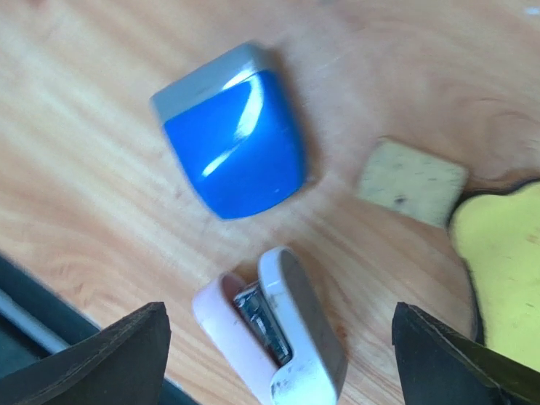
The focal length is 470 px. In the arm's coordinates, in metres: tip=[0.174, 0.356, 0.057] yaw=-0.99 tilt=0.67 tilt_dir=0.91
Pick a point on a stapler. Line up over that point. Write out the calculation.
Stapler: at (287, 350)
Where the gripper would land: (289, 299)
Offset right in the image: about -0.001 m
Offset up in the image: about -0.020 m
Image right, in the arm's axes = (cos(yaw), sin(yaw)) = (cos(-0.99), sin(-0.99)) = (0.549, -0.836)
Image up, in the arm's axes = (-sin(yaw), cos(yaw)) = (0.836, 0.549)
Move = offset right * image right + offset up * image up = -0.001 * (0.549, -0.836) + (-0.020) * (0.836, 0.549) = (-0.017, -0.010) m
New position = tip + move = (0.174, 0.356) + (-0.017, -0.010) = (0.157, 0.346) m
Length of the move = sqrt((-0.017)^2 + (-0.010)^2) = 0.01972 m
Already lined up (within 0.02 m)? 0.01972 < 0.02, so yes
